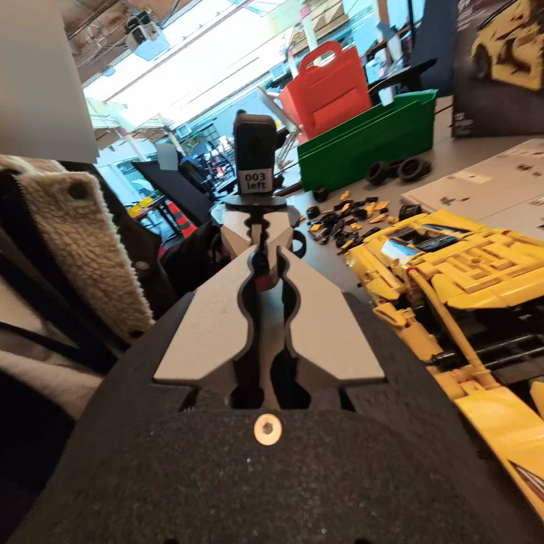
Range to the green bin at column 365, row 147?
Roughly 48.7 cm.
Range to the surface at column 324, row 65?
Roughly 84.6 cm.
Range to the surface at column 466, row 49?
Roughly 38.3 cm.
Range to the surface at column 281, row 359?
Roughly 23.9 cm.
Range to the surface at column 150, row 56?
Roughly 376.2 cm.
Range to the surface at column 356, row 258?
Roughly 23.8 cm.
